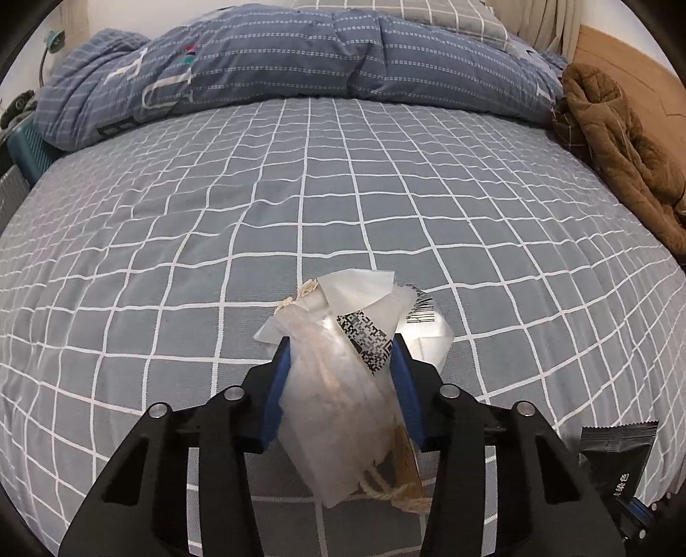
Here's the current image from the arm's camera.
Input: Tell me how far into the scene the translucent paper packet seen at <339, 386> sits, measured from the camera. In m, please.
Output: About 0.099 metres.
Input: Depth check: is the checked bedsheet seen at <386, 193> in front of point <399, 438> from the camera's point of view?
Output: No.
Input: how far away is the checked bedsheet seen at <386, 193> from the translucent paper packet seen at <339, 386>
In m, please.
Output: About 0.190 metres.
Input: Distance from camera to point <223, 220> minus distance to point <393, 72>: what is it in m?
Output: About -0.198 metres.
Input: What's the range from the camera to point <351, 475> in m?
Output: About 0.093 metres.
